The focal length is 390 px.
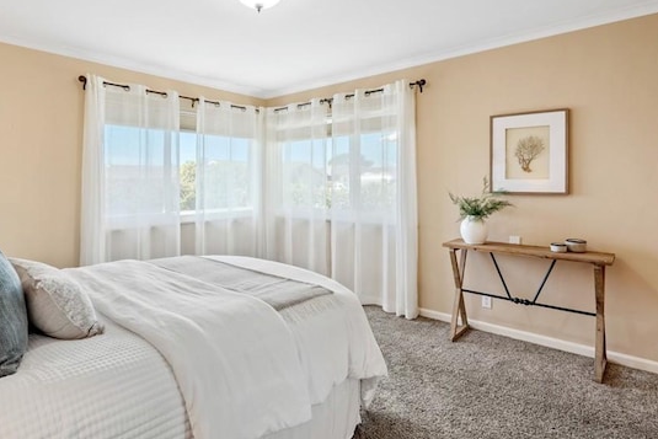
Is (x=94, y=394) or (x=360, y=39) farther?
(x=360, y=39)

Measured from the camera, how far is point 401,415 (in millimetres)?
2218

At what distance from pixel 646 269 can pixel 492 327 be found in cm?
119

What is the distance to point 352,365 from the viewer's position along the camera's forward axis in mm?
1881

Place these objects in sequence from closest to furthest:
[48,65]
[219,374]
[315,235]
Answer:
[219,374] < [48,65] < [315,235]

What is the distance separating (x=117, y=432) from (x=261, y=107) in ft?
14.4

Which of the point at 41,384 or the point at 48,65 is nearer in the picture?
the point at 41,384

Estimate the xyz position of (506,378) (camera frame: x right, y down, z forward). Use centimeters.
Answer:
(117, 105, 267)

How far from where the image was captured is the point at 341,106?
13.9ft

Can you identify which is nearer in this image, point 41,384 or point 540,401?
point 41,384

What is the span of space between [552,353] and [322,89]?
11.3ft

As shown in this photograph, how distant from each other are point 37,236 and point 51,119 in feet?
3.35

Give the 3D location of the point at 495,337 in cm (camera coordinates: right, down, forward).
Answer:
(139, 99, 338)

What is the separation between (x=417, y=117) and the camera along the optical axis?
3839 millimetres

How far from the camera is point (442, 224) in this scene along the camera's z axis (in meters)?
3.75

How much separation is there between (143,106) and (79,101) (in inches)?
21.4

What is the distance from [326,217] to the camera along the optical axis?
449 cm

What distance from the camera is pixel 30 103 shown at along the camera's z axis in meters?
3.17

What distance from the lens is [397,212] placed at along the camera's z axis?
12.7 feet

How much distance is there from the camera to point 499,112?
11.0ft

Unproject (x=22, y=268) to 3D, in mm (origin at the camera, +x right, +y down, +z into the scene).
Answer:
(-1176, 188, 1455)

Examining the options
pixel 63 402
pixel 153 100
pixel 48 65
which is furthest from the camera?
pixel 153 100

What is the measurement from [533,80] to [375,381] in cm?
265
